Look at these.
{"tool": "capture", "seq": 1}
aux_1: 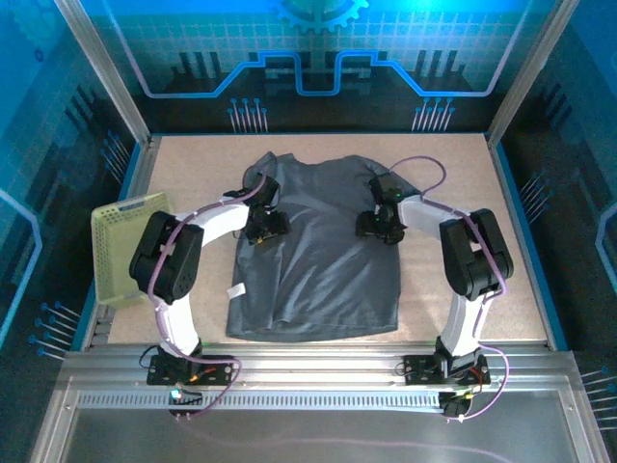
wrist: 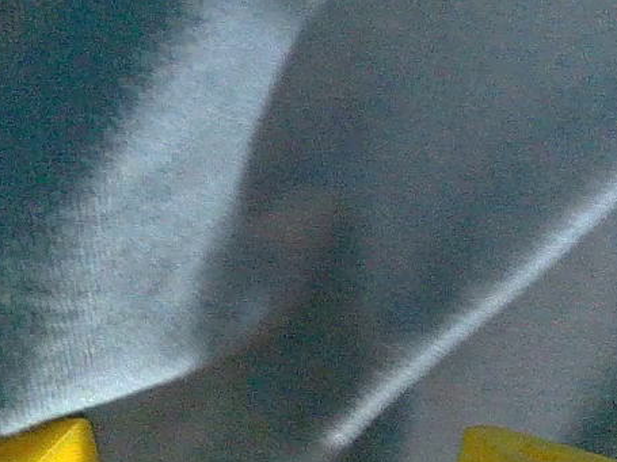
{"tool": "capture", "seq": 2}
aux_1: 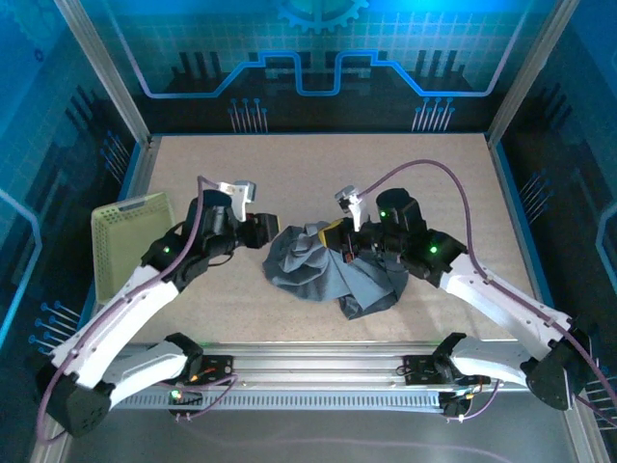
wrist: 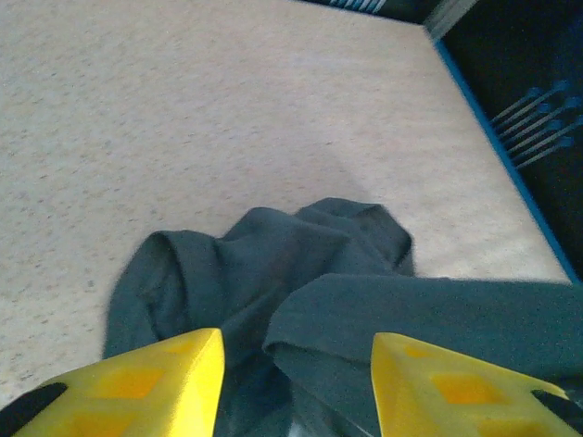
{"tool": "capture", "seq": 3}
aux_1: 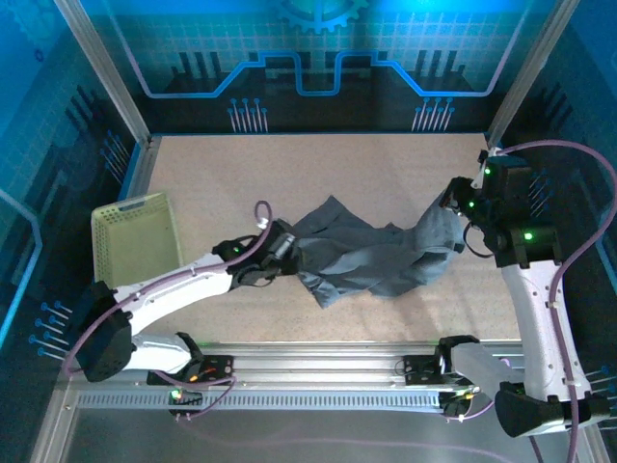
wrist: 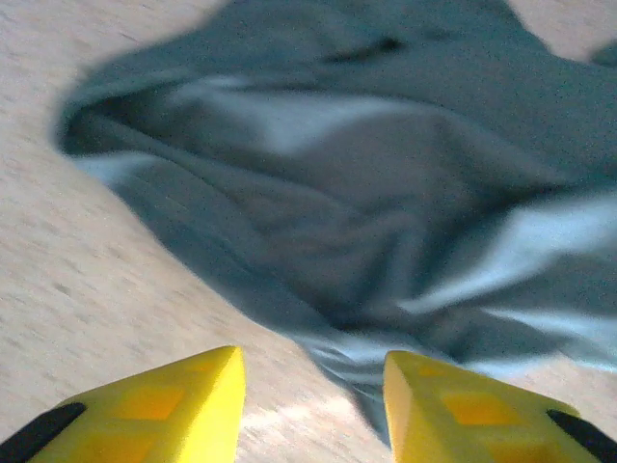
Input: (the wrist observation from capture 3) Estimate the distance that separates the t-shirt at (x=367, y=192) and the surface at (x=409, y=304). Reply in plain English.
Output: Straight-line distance, the t-shirt at (x=367, y=192) to the surface at (x=409, y=304): 64 mm.
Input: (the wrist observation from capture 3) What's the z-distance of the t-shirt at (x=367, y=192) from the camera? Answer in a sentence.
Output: The range from the camera to the t-shirt at (x=367, y=192) is 204 mm.
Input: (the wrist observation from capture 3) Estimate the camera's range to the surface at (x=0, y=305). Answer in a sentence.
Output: The estimated depth of the surface at (x=0, y=305) from the camera is 163 mm.
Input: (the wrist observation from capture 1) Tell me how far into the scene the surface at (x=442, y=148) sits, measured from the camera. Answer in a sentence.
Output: The surface at (x=442, y=148) has a depth from the camera of 110 mm.
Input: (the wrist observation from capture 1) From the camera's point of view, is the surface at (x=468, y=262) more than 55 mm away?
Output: yep
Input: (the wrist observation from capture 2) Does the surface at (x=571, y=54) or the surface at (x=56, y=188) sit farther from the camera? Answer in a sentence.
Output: Given the surface at (x=571, y=54) and the surface at (x=56, y=188), the farther one from the lens is the surface at (x=571, y=54).
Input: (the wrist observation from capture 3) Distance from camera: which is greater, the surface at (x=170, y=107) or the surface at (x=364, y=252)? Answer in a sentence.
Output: Given the surface at (x=170, y=107) and the surface at (x=364, y=252), the farther one from the lens is the surface at (x=364, y=252).
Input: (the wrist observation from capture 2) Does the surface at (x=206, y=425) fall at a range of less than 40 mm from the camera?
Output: nope
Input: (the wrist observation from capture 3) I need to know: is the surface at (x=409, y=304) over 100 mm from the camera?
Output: yep
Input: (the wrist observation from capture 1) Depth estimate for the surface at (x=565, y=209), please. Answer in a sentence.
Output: From where the picture was taken, the surface at (x=565, y=209) is about 120 mm away.
